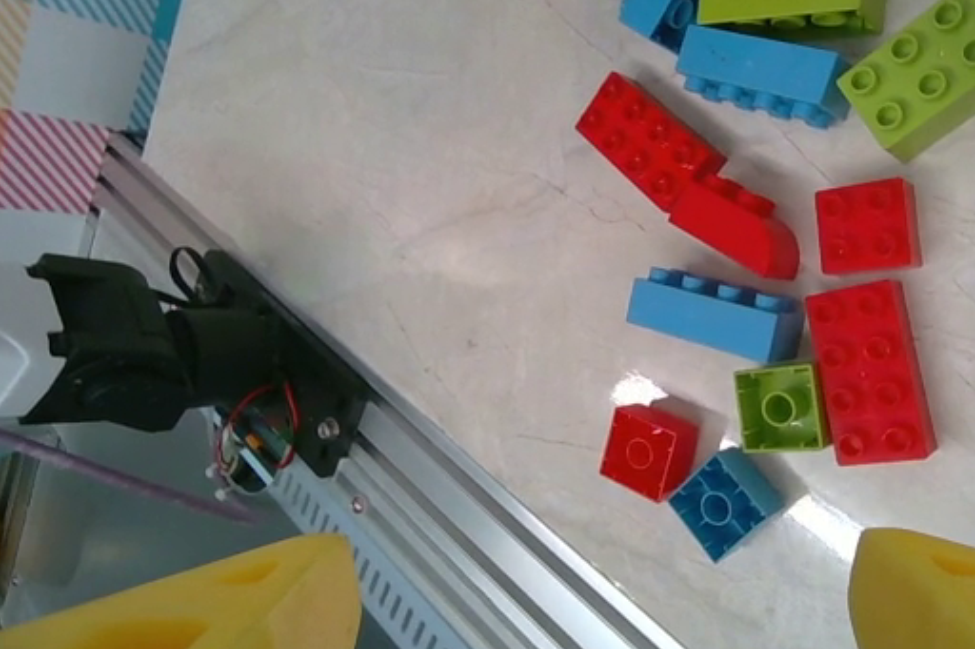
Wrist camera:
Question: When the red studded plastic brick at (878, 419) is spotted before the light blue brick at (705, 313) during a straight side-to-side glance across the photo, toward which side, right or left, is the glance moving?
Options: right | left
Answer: left

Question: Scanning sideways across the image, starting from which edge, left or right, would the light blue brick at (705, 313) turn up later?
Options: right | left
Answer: left

